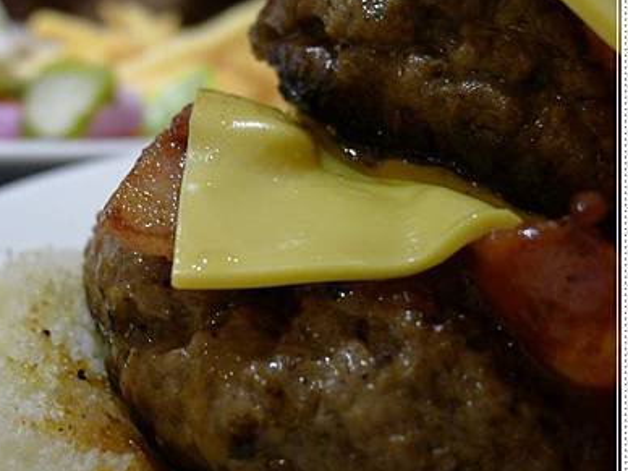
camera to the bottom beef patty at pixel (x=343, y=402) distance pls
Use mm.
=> Its depth is about 219 mm.
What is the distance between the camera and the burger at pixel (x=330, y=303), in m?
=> It's 0.229 m away.
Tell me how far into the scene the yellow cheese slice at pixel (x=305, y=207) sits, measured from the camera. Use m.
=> Close to 0.236 m.
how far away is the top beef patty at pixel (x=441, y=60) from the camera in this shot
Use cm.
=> I'd say 23.8 cm.
